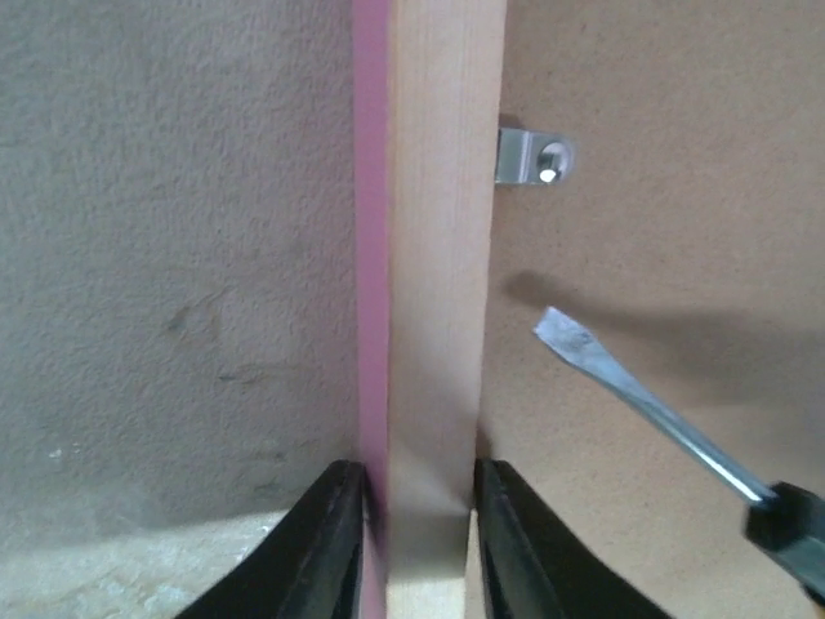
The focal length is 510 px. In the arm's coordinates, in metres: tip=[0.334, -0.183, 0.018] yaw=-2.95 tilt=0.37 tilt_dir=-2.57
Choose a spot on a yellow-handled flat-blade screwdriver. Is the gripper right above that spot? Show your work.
Yellow-handled flat-blade screwdriver: pixel (786, 515)
Where the gripper would land: (421, 489)
Offset right in the picture ≈ 0.046 m
Offset up in the picture ≈ 0.007 m, after correcting for the viewing angle (in raw pixels, the point is below the landing spot)
Picture right, in the arm's axes = (cos(yaw), sin(yaw)) = (cos(-2.95), sin(-2.95)) = (-0.982, -0.190)
Picture up, in the arm's axes = (-sin(yaw), cos(yaw)) = (0.190, -0.982)
Move = offset right × picture right + offset up × picture up = 0.046 × (-0.982, -0.190) + 0.007 × (0.190, -0.982) = (-0.044, -0.016) m
Target = tip + move = (0.334, -0.183) + (-0.044, -0.016) = (0.290, -0.199) m
Distance to move = √((-0.044)² + (-0.016)²) = 0.047 m
Lined up (within 0.02 m)? 0.047 ≥ 0.02, so no
